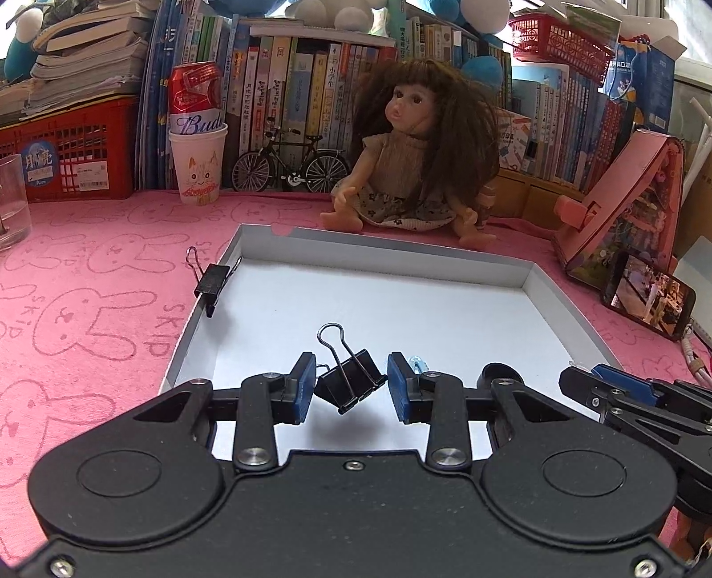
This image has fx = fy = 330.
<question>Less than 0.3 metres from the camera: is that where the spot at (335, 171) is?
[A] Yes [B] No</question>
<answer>[B]</answer>
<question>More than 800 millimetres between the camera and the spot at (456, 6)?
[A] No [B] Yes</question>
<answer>[A]</answer>
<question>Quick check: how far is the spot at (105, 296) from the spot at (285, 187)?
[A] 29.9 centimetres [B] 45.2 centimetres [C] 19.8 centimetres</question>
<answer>[A]</answer>
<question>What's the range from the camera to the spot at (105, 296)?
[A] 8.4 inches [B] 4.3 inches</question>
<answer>[A]</answer>
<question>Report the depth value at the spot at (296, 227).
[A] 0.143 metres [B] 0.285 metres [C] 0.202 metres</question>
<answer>[B]</answer>
